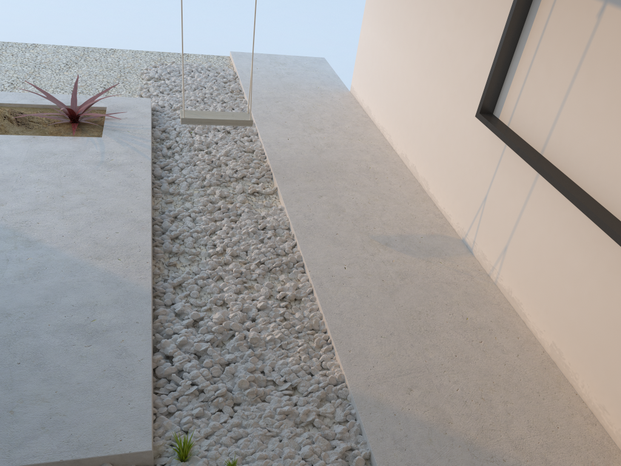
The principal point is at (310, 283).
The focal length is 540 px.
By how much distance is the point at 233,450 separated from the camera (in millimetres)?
2055

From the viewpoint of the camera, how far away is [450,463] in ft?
6.93

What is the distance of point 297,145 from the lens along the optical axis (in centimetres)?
421

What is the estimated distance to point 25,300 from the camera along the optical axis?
95.6 inches

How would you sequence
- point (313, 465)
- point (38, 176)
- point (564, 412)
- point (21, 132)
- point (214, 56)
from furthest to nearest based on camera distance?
point (214, 56) > point (21, 132) > point (38, 176) > point (564, 412) > point (313, 465)

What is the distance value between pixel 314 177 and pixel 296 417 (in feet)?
6.81

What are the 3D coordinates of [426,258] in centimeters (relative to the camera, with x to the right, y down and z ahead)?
(70, -15, 321)

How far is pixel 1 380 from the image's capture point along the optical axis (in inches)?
81.7

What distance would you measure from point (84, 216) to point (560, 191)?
96.8 inches

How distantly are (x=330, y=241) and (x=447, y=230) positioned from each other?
830 millimetres

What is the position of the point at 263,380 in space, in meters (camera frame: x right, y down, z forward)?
(-0.21, 0.42, 2.35)

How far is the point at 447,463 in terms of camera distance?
2114mm

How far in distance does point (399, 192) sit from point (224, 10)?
8.02m

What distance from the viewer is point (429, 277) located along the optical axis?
307 cm

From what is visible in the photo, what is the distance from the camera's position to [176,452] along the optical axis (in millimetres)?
1975

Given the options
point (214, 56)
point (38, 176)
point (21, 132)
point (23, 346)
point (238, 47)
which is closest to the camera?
point (23, 346)

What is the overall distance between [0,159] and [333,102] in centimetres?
291

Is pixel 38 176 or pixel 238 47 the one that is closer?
pixel 38 176

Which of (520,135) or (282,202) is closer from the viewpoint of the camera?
(520,135)

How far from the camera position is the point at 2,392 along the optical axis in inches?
79.9

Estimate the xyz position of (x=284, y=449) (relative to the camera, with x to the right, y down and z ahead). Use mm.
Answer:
(-101, 647, 2093)

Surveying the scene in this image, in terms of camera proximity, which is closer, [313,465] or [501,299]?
[313,465]

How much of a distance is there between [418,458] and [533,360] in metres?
0.91
